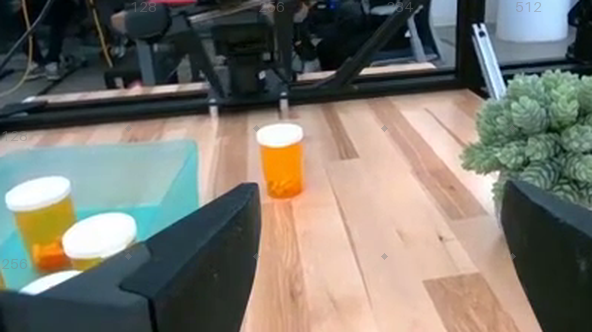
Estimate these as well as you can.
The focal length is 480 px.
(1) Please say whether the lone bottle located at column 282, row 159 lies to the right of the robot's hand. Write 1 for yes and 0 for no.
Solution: 0
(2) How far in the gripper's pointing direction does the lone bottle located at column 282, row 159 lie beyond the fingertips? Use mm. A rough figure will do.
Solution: 336 mm
